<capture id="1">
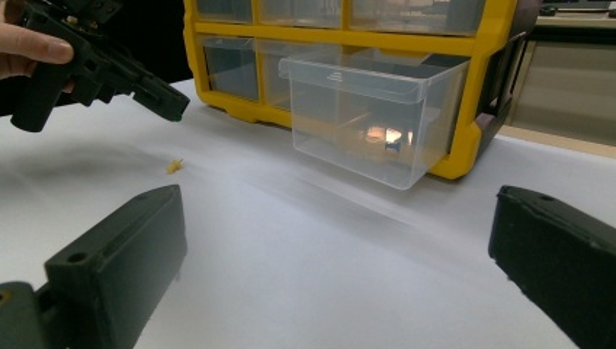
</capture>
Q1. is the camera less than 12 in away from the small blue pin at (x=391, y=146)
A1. Yes.

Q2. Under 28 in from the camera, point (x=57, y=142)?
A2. Yes.

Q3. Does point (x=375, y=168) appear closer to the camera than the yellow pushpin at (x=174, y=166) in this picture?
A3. Yes.

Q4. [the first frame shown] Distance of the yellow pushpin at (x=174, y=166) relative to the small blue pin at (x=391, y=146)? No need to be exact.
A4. ~8 in.

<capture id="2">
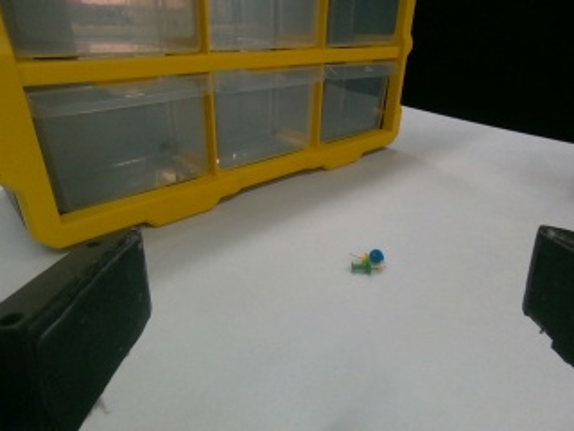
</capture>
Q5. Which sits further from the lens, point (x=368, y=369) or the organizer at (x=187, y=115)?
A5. The organizer at (x=187, y=115).

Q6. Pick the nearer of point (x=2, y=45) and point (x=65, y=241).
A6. Point (x=2, y=45).

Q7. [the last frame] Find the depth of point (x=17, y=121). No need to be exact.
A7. ~8 in.

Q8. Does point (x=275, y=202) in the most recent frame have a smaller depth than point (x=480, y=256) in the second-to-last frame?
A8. No.

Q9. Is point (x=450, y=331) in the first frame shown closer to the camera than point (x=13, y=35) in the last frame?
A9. Yes.

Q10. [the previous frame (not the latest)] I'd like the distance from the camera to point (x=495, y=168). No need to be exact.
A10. ~12 in.

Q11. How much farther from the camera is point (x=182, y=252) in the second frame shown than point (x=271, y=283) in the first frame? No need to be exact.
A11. 3 in.

